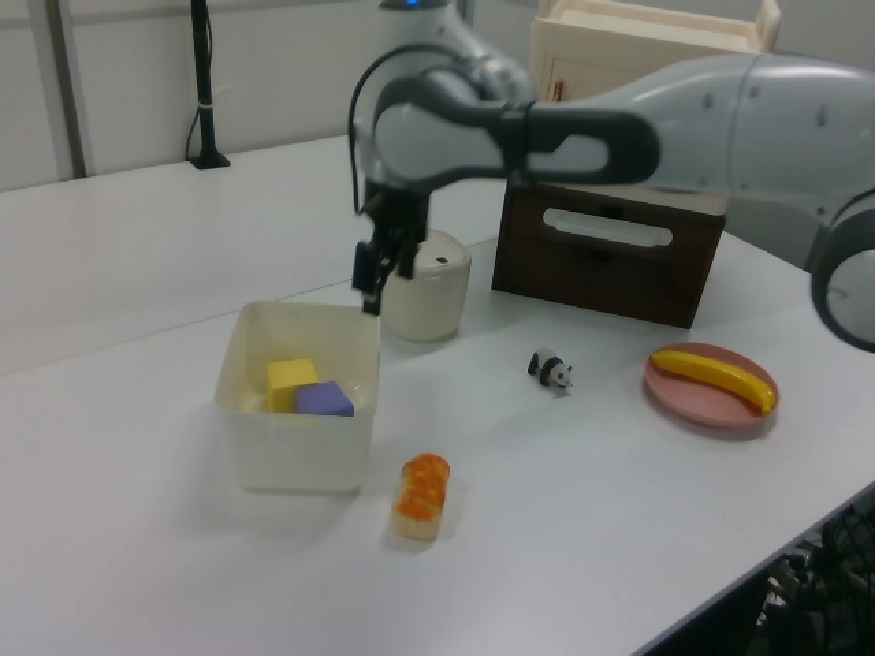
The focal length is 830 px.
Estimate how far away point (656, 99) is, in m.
0.64
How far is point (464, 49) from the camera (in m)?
0.77
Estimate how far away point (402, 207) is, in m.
0.89
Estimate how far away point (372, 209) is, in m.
0.90
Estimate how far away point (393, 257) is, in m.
0.93
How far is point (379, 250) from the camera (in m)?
0.90
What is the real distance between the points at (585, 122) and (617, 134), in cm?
2.6
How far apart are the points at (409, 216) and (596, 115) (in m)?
0.30
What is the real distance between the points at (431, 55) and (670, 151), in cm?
26.4
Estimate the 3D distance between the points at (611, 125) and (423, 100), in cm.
16.2
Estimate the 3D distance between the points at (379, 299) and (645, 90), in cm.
41.1
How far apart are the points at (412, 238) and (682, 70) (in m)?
0.40
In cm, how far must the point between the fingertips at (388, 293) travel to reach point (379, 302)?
5.4
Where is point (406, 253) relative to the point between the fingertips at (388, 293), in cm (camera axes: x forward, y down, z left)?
1.2, -4.9, -2.1
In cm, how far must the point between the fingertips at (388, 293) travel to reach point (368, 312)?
5.5
